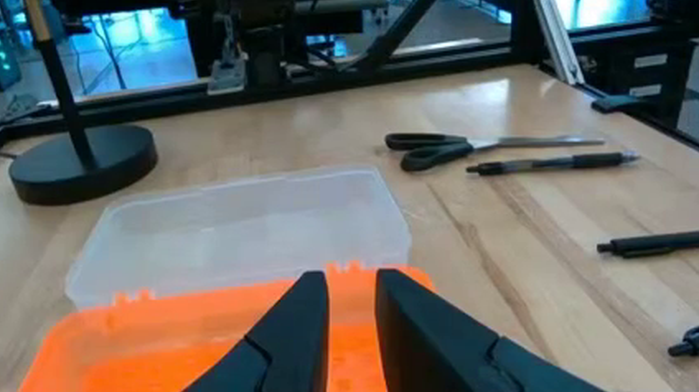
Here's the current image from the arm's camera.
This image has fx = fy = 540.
measured depth of the spot at pixel column 319, row 214 (cm): 43.8
the spot at pixel column 417, row 371 range from camera (cm): 8.2
the spot at pixel column 289, row 315 depth (cm): 8.2
